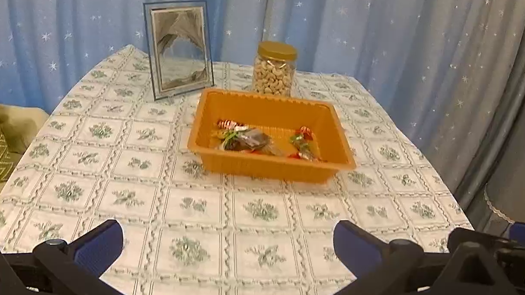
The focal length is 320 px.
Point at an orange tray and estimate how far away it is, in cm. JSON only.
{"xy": [276, 115], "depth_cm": 65.9}
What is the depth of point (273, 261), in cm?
40.1
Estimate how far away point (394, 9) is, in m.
0.955
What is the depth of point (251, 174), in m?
0.534
